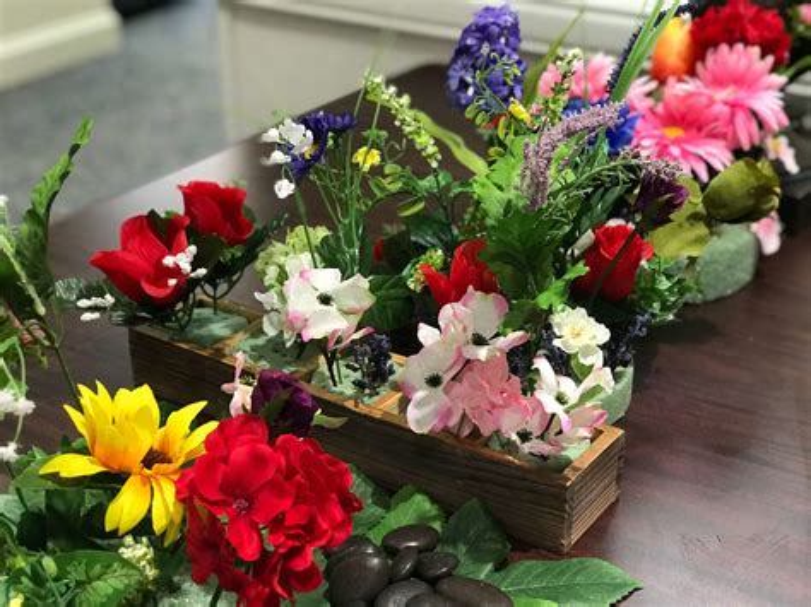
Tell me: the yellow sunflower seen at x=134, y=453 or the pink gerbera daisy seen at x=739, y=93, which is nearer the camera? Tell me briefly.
The yellow sunflower is closest.
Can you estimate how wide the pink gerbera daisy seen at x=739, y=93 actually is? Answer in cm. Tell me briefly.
Close to 10 centimeters.
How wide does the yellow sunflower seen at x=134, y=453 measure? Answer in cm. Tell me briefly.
Just about 12 centimeters.
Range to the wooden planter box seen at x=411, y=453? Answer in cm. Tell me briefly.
It's 136 centimeters away.
